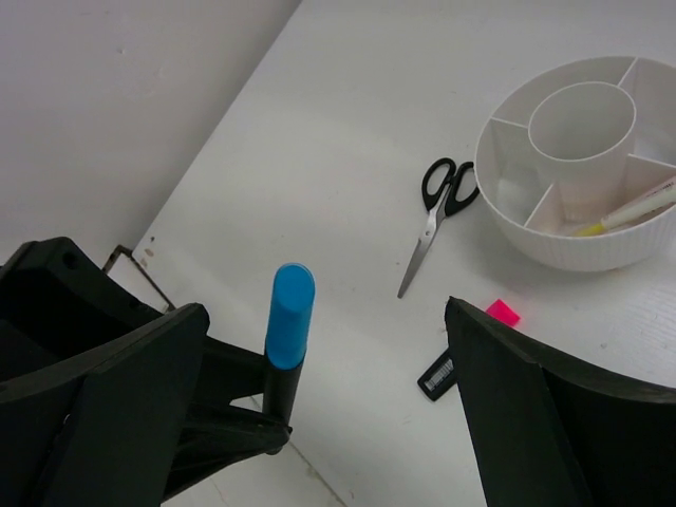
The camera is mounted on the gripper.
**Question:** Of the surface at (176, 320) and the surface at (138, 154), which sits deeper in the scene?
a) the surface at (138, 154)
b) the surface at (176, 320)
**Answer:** a)

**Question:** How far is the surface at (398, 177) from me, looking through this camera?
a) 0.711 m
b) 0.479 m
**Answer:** b)

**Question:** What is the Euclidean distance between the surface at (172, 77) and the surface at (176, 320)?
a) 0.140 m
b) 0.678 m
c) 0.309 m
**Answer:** b)

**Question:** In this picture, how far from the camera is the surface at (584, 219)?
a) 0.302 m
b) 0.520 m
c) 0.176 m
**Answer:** a)

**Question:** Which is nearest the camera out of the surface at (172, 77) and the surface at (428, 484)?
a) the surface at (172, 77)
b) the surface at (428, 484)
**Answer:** b)

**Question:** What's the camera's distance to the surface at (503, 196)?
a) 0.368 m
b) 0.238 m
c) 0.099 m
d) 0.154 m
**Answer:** a)

